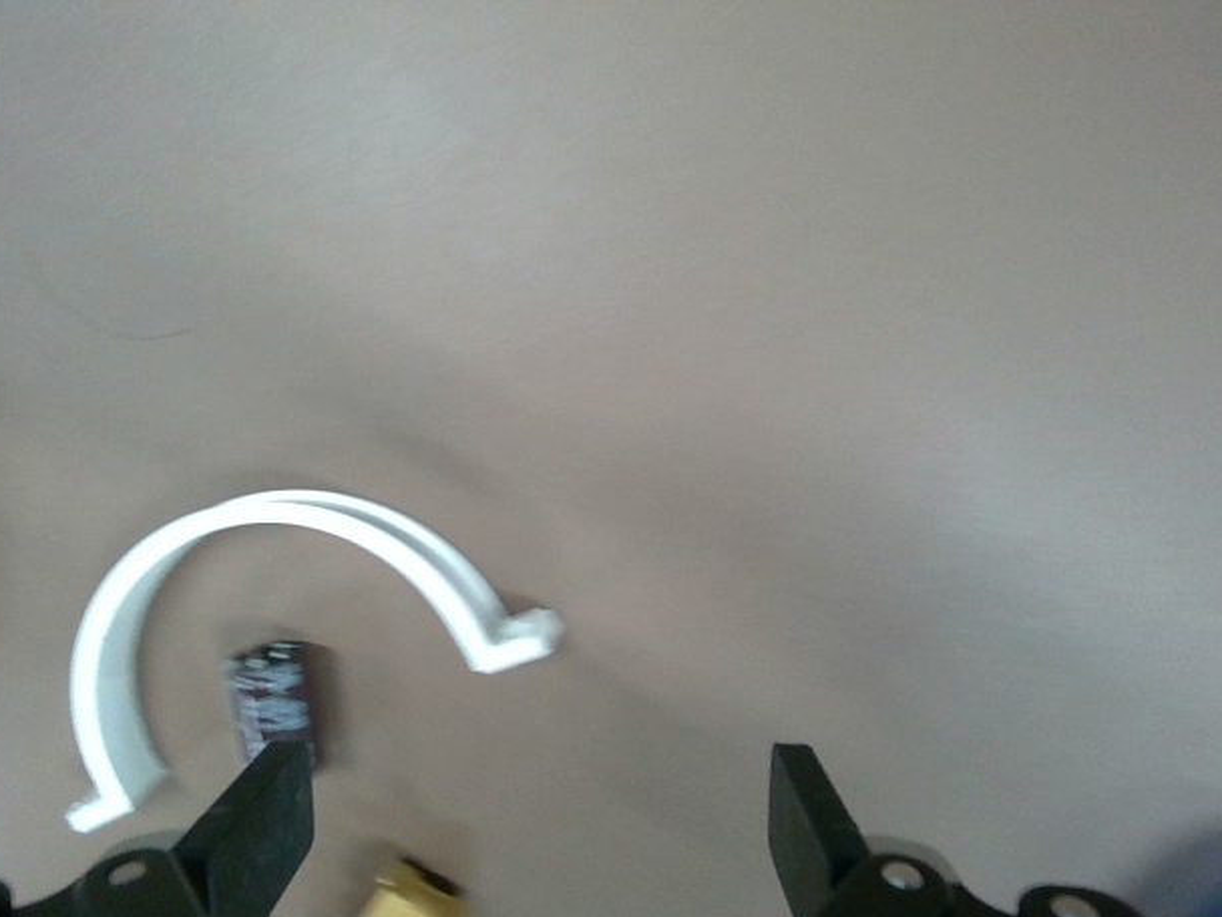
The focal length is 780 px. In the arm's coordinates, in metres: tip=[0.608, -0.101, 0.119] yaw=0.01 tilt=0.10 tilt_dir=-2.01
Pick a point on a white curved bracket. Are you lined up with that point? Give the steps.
White curved bracket: at (495, 642)
Going straight down, the gripper lands at: (576, 599)
Offset right in the picture: about -0.027 m
Offset up in the picture: about -0.009 m
Picture right, in the arm's axes = (cos(yaw), sin(yaw)) = (cos(0.01), sin(0.01)) = (1.000, 0.010)
Picture up, in the arm's axes = (-sin(yaw), cos(yaw)) = (-0.010, 1.000)
Move = offset right * picture right + offset up * picture up = -0.027 * (1.000, 0.010) + (-0.009) * (-0.010, 1.000) = (-0.027, -0.009) m
Target = tip + move = (0.608, -0.101) + (-0.027, -0.009) = (0.581, -0.110) m
Length of the move = sqrt((-0.027)^2 + (-0.009)^2) = 0.028 m
Lined up (within 0.02 m)? 0.028 >= 0.02, so no
